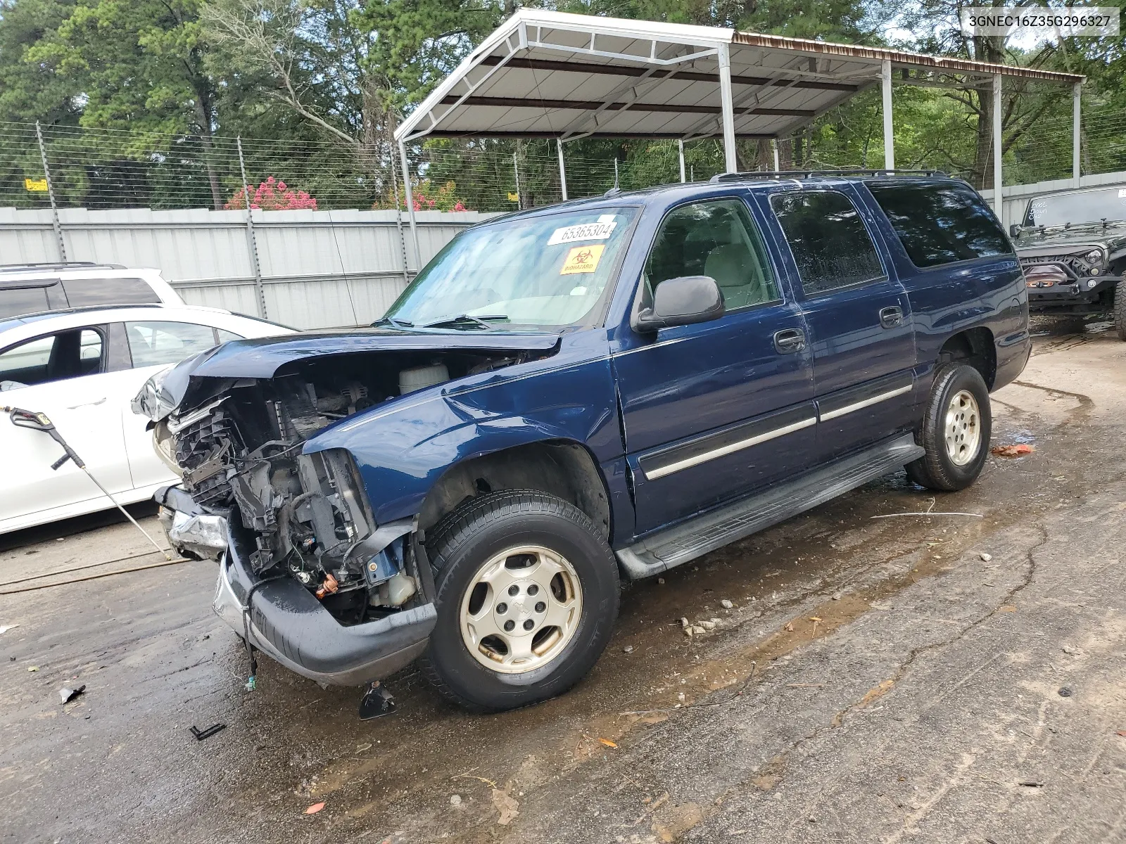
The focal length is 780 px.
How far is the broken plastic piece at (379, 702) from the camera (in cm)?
288.3
